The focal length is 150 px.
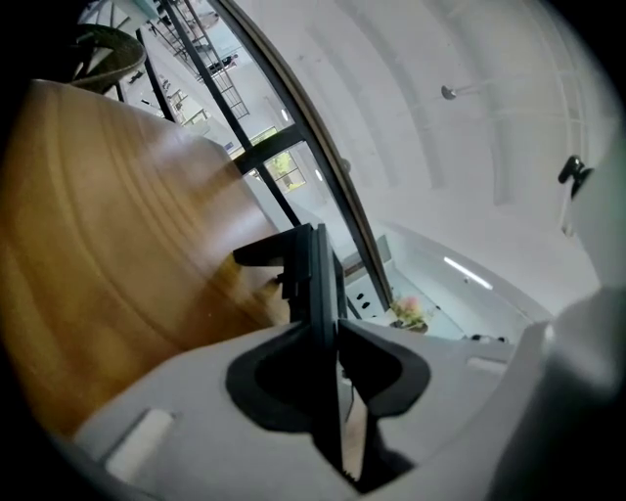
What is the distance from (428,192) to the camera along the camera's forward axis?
273.8cm

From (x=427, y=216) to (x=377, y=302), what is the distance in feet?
8.287

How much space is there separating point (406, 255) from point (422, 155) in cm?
265.9

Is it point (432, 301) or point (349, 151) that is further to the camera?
point (349, 151)

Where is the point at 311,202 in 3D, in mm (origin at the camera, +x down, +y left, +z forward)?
(-2141, 256, 6522)

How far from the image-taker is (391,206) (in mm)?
3287

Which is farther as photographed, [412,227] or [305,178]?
[305,178]

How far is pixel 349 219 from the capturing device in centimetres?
54.7

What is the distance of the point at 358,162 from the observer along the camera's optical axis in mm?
4538

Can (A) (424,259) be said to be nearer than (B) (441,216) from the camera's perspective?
No

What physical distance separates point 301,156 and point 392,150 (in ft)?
13.523

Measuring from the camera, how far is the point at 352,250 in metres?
3.653

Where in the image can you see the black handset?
[315, 269]

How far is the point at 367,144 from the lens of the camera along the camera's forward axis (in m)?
3.733

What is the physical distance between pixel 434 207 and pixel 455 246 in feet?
3.635

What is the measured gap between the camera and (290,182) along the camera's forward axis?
631.0 centimetres

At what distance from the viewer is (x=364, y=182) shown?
487.2cm

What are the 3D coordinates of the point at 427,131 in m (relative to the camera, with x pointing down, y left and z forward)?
(-2.363, -2.221, 2.066)
